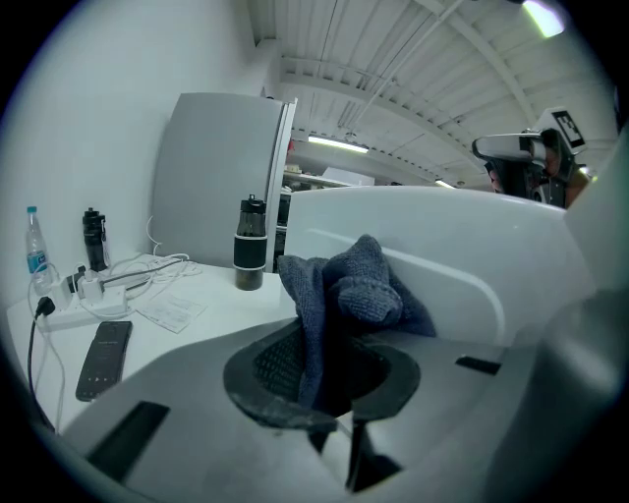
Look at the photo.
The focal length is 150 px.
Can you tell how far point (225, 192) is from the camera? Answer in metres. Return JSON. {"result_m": 0.518}
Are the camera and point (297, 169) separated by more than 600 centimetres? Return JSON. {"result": false}
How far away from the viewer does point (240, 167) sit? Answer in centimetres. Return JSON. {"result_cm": 51.4}
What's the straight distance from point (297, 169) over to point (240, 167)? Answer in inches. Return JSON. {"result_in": 105.0}
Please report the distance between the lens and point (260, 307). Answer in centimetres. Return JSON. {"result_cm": 33.5}
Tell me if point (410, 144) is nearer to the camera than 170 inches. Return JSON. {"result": true}
